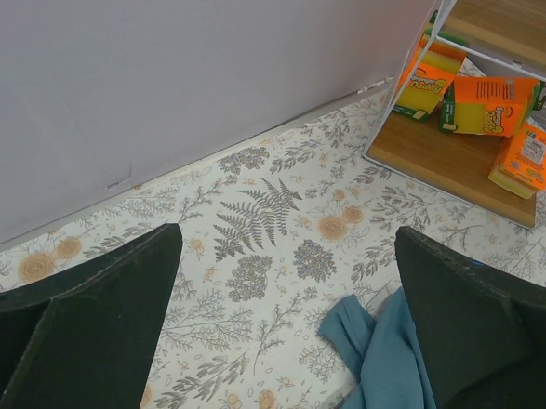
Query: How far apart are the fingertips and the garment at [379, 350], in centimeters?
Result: 33.7
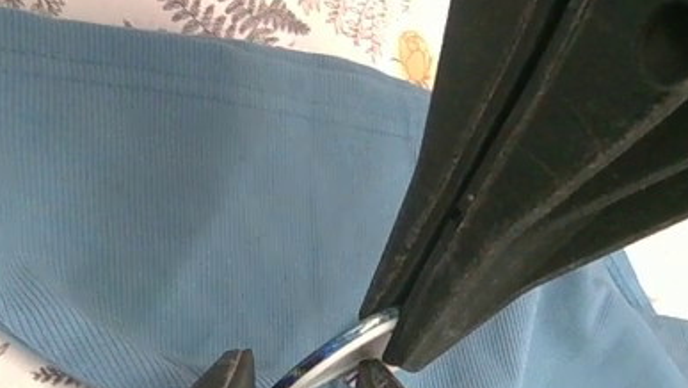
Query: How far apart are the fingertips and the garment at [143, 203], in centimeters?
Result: 7.4
